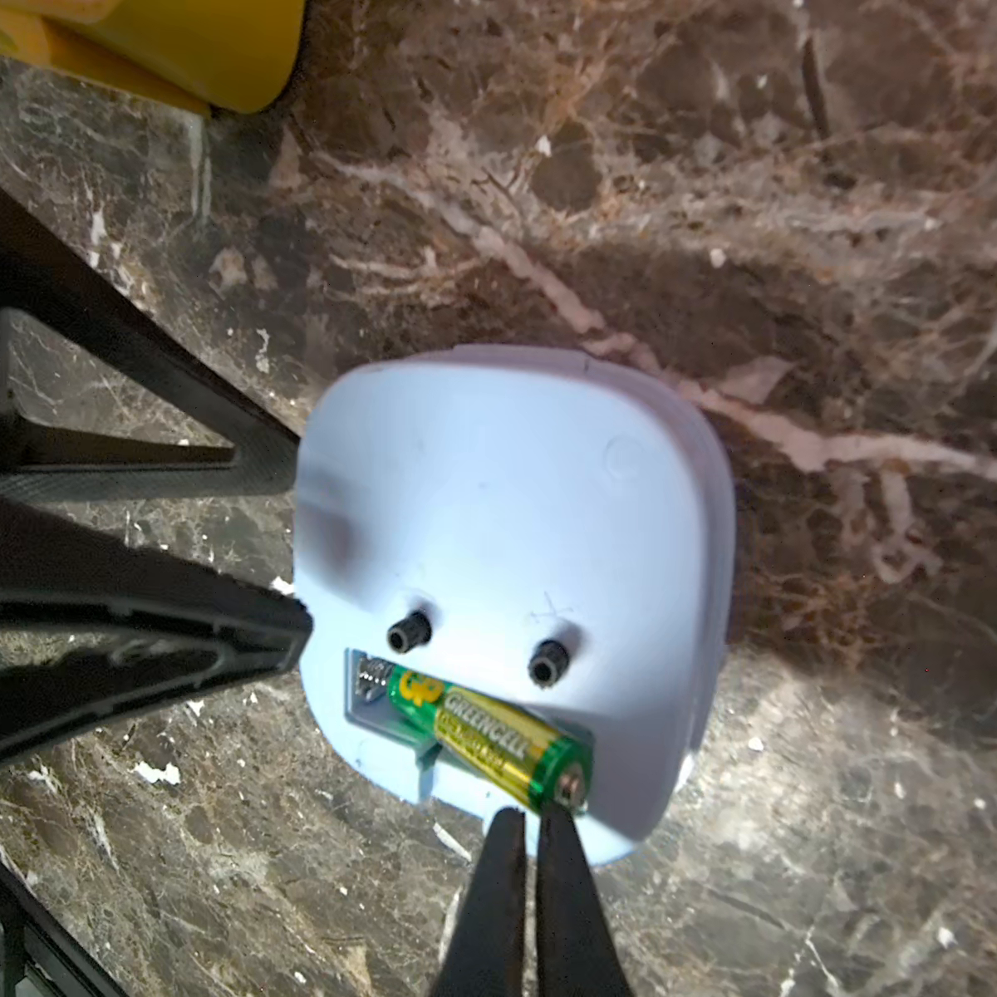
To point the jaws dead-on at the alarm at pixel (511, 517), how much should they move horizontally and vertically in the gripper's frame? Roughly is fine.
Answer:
left: 0 centimeters / up: 5 centimeters
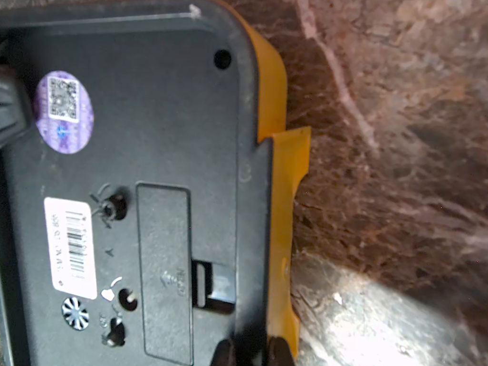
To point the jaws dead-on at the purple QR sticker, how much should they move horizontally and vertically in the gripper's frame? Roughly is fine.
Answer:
left: 6 centimeters / up: 6 centimeters
